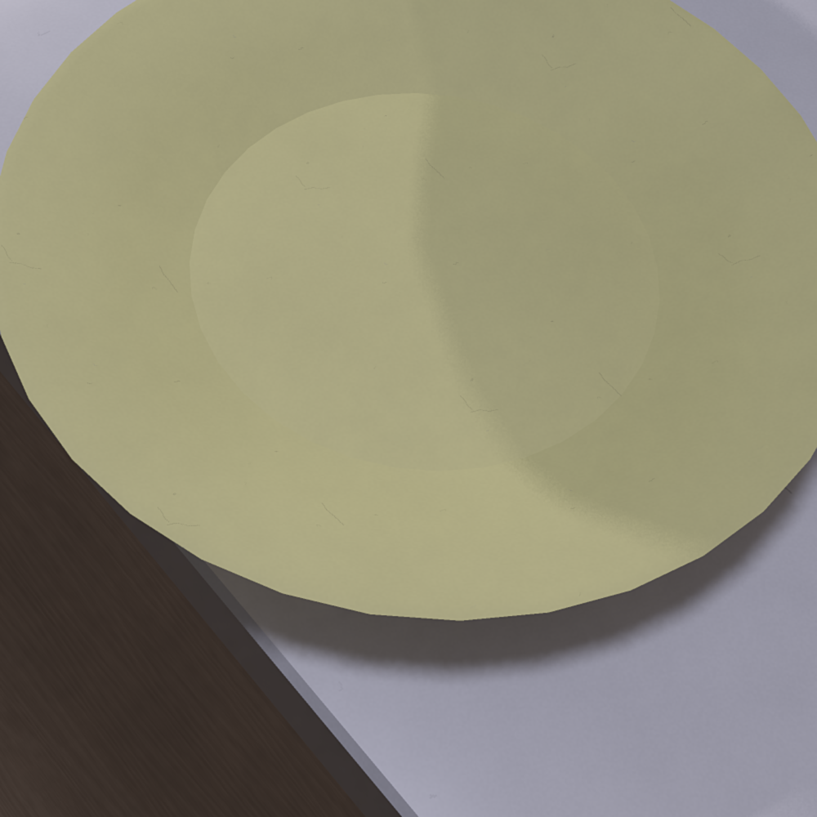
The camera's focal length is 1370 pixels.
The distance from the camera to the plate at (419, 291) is 322 mm.
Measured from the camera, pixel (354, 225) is 331 mm away.
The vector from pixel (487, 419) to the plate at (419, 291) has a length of 38 mm.
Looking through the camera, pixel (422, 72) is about 356 mm away.
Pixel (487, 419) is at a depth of 305 mm.
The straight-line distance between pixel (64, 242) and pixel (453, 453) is 99 mm.
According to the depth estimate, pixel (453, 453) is 300 mm from the camera.
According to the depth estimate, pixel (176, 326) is 309 mm from the camera.
